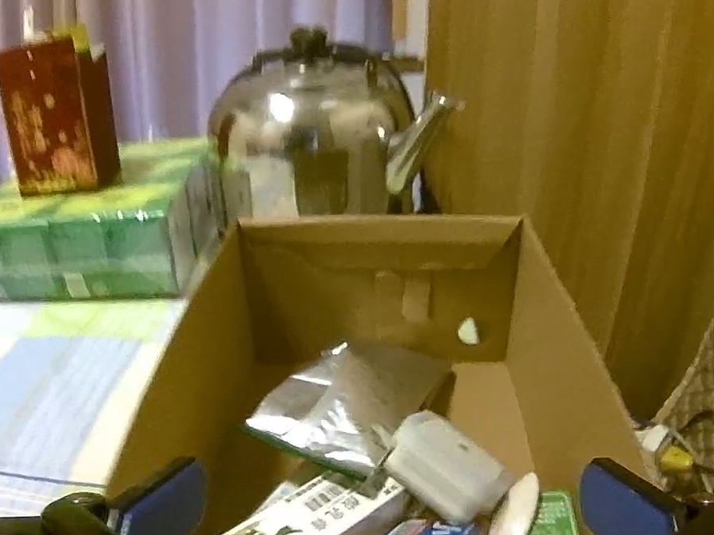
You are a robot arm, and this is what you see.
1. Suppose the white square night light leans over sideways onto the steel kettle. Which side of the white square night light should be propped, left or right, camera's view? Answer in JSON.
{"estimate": "left"}
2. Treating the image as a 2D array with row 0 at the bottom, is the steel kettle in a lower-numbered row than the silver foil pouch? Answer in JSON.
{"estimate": "no"}
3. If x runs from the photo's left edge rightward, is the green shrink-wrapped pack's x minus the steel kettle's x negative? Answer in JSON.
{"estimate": "yes"}
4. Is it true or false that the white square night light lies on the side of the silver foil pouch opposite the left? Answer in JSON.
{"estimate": "true"}
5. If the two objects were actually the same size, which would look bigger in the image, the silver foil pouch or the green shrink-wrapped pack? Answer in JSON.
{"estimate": "the silver foil pouch"}
